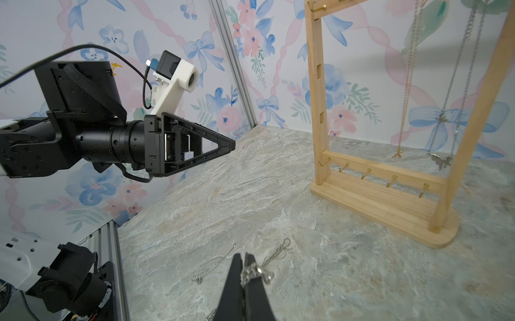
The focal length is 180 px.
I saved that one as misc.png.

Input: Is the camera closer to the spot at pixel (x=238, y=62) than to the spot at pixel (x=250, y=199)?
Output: no
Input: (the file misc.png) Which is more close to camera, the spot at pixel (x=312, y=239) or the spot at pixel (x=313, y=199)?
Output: the spot at pixel (x=312, y=239)
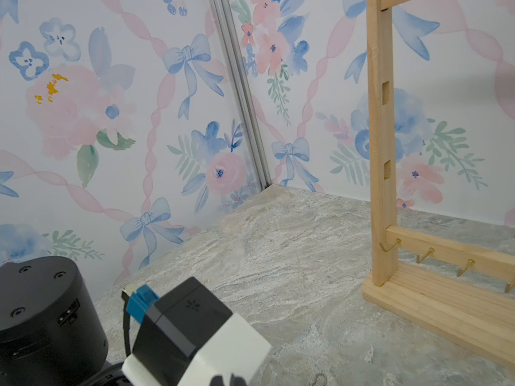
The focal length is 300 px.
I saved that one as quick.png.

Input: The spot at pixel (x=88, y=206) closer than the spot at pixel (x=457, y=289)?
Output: no
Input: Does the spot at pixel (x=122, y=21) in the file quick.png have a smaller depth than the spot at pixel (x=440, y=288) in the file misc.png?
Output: no
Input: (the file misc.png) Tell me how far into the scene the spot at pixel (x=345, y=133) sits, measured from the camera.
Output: around 24.0 inches
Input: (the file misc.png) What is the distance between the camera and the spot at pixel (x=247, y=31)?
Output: around 27.2 inches
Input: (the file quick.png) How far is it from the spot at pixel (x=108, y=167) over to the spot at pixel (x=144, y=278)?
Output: around 10.1 inches
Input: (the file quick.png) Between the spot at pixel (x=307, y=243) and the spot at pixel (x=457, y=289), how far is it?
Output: around 10.2 inches
